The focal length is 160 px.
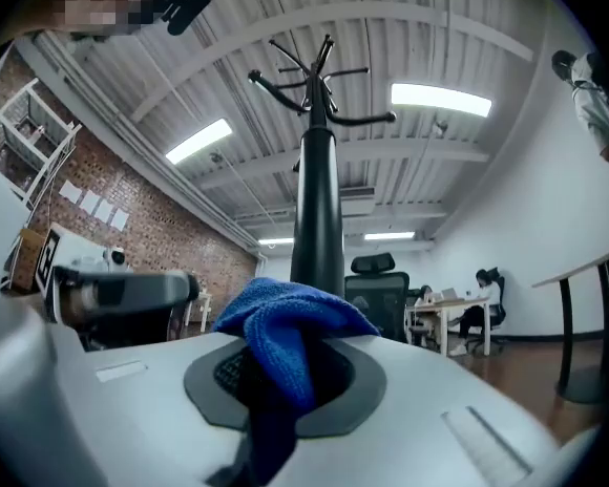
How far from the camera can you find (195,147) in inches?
61.71

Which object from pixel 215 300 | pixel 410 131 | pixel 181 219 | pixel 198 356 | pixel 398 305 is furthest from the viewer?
pixel 215 300

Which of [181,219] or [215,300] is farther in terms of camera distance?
[215,300]

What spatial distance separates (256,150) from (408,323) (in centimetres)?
413.4

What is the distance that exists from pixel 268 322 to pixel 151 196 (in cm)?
353.4

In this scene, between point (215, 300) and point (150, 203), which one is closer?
point (150, 203)

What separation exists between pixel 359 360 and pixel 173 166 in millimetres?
3406

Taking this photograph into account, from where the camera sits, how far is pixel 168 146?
201.3 centimetres

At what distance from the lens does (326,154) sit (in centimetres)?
19.4

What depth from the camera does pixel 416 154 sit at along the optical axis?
1916 mm

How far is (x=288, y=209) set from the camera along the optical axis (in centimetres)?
349.3

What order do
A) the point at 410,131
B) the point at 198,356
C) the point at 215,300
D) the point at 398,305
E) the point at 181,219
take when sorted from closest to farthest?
the point at 198,356
the point at 398,305
the point at 410,131
the point at 181,219
the point at 215,300

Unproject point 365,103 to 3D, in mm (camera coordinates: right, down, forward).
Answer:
(835, -1808, 1610)

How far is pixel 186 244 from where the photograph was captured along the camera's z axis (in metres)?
2.906

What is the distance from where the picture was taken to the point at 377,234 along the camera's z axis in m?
3.745

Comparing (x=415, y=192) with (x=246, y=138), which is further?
(x=415, y=192)

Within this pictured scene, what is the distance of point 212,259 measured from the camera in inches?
144.64

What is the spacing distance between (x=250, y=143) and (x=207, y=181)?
1219 millimetres

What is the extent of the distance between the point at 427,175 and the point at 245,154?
3.496 m

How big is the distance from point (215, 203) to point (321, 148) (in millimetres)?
4235

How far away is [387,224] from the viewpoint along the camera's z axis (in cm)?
405.0

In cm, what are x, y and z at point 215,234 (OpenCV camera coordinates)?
(-235.0, -23.8, 383.4)

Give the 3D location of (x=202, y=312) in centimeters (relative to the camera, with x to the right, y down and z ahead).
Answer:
(-238.0, 163.8, 312.3)
